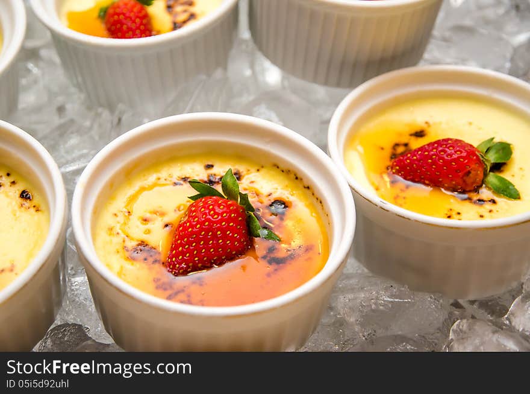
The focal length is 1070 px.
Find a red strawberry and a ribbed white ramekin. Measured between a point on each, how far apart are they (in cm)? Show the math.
Red strawberry: pixel (456, 166), depth ≈ 35.5 cm
Ribbed white ramekin: pixel (194, 320), depth ≈ 30.7 cm
Offset in the image plane ≈ 9.5 cm
Depth offset = 35.5 - 30.7 = 4.8 cm
Straight-line distance = sqrt(offset in the image plane^2 + depth offset^2) = sqrt(9.5^2 + 4.8^2) = 10.6 cm
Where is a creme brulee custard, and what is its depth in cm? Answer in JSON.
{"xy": [168, 201], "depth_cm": 34.8}
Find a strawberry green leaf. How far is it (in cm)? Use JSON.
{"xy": [501, 186], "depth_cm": 35.9}
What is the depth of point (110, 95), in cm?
41.3
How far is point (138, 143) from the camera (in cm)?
35.3
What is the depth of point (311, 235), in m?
0.342
